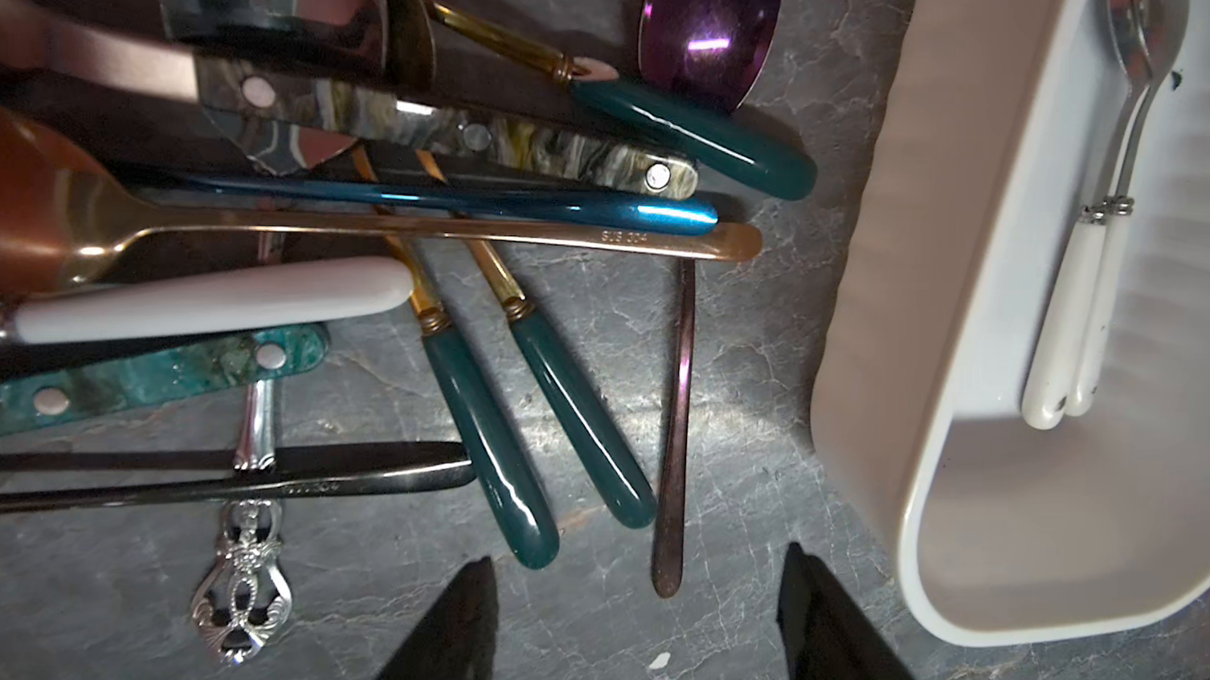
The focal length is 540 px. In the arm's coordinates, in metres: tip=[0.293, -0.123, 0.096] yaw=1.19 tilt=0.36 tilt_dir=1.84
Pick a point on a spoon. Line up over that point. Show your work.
Spoon: at (13, 210)
Going straight down, the gripper lands at: (574, 397)
Offset right in the image ~ -0.116 m
Offset up in the image ~ 0.058 m
Image right, in the arm's axes = (cos(yaw), sin(yaw)) = (cos(1.19), sin(1.19)) = (0.372, 0.928)
Image up, in the arm's axes = (-sin(yaw), cos(yaw)) = (-0.928, 0.372)
Move = offset right * image right + offset up * image up = -0.116 * (0.372, 0.928) + 0.058 * (-0.928, 0.372) = (-0.097, -0.086) m
New position = tip + move = (0.293, -0.123) + (-0.097, -0.086) = (0.196, -0.209) m
Length of the move = sqrt((-0.097)**2 + (-0.086)**2) = 0.130 m
Already lined up (within 0.02 m)? 0.130 >= 0.02, so no
